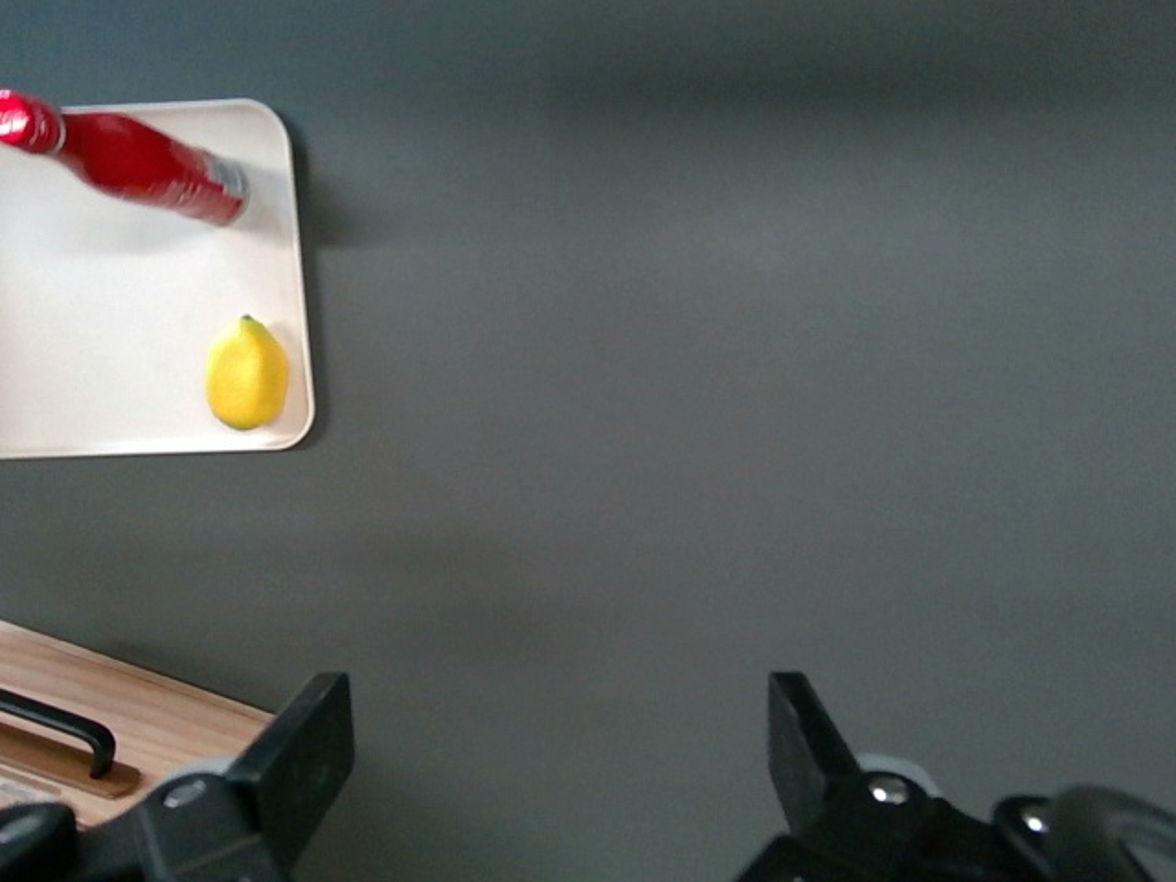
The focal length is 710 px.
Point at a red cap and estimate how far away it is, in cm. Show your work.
Location: (30, 124)
Opposite edges: (32, 98), (32, 151)
Span in pixels = 151 - 98 = 53 px
Actual span ≈ 2.7 cm
Depth = focal length * actual span / span in pixels = 710 * 2.7 / 53 = 36.2 cm
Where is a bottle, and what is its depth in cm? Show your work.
Location: (124, 157)
Opposite edges: (103, 192), (135, 120)
Span in pixels = sqrt((135 - 103)^2 + (192 - 120)^2) = 79 px
Actual span ≈ 4.9 cm
Depth = focal length * actual span / span in pixels = 710 * 4.9 / 79 = 44.0 cm
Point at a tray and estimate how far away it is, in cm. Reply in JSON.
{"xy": [120, 293], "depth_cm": 55.5}
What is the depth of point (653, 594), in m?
0.577
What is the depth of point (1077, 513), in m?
0.556
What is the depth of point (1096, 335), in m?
0.535
